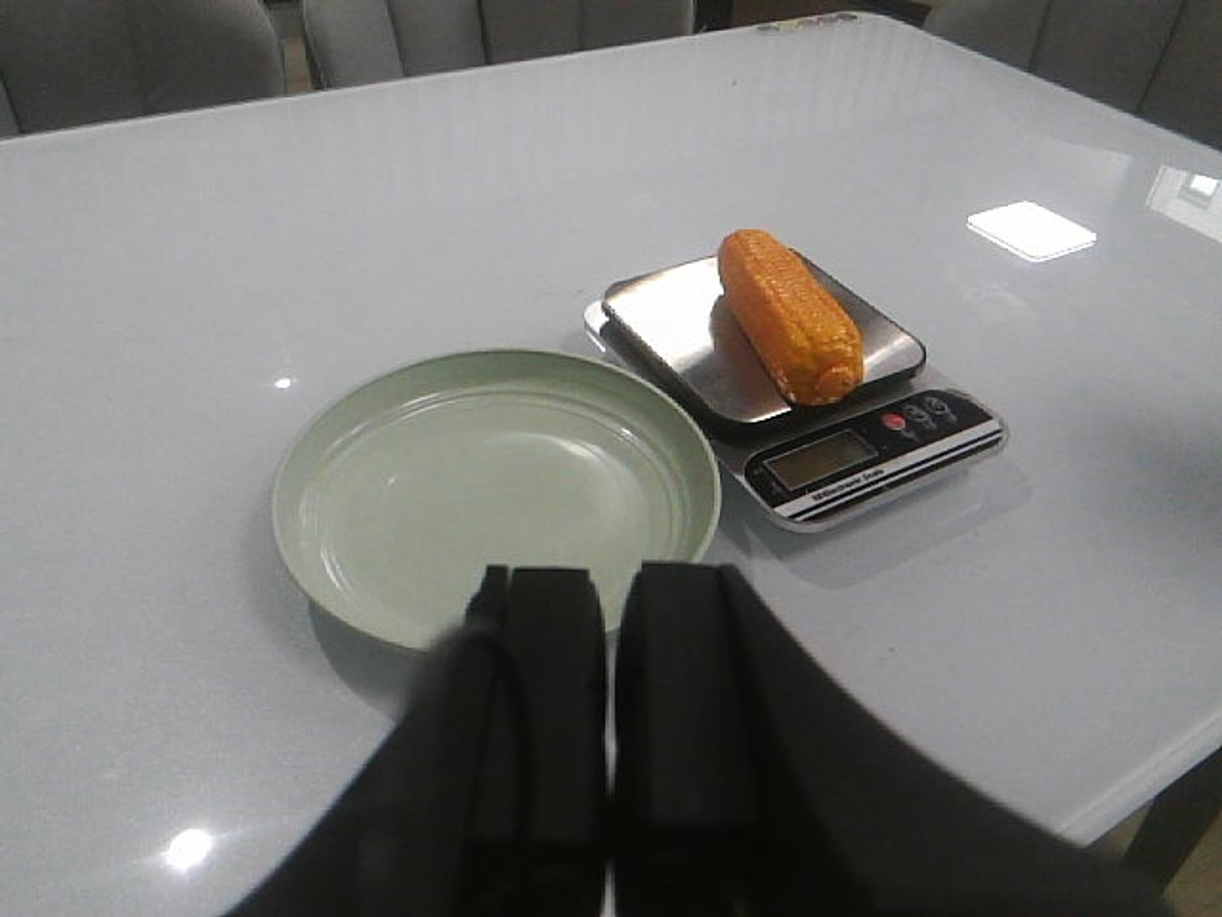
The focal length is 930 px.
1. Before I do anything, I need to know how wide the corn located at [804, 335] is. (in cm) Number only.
4.4
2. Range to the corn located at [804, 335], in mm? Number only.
435
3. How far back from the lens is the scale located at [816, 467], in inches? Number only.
17.4
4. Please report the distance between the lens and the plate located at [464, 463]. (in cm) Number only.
45.8
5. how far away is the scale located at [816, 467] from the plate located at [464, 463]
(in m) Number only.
0.169
